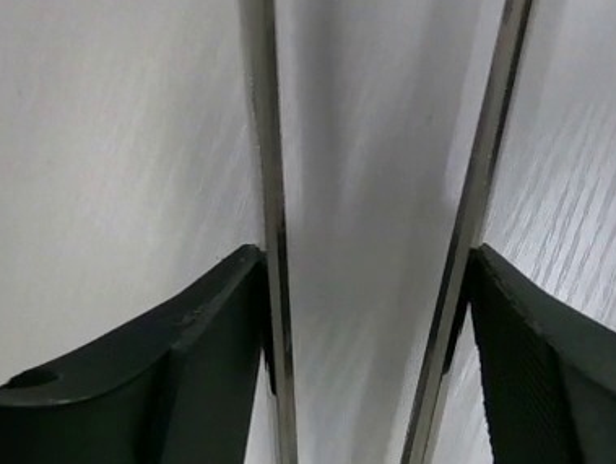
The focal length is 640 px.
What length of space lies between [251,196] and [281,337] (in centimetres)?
3.7

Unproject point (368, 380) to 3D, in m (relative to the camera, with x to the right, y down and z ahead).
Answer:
(0.016, 0.037, 0.164)

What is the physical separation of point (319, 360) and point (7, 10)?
11.2 cm

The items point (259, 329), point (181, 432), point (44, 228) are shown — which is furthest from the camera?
point (44, 228)

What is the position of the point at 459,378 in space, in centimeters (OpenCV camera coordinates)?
(3.9, 3.7, 16.2)

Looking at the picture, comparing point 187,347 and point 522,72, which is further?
point 522,72

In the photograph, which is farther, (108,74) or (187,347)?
(108,74)

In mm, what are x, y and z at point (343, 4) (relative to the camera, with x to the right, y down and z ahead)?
(8, -52, 141)

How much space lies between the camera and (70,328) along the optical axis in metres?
0.167

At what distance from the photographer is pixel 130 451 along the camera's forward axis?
69 millimetres

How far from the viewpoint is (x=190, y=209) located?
0.156 m

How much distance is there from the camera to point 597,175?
0.479 ft

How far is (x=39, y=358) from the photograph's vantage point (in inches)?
6.69

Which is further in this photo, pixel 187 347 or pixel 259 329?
pixel 259 329

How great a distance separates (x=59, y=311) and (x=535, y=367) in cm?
12.2

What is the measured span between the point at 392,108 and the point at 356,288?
45mm

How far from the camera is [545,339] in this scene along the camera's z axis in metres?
0.089

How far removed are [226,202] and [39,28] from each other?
0.059 meters

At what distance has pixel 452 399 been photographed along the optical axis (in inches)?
6.45

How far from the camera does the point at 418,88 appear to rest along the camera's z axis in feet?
0.474

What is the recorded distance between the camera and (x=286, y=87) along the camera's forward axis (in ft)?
0.482

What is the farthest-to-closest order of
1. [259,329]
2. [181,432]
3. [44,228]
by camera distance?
[44,228] → [259,329] → [181,432]
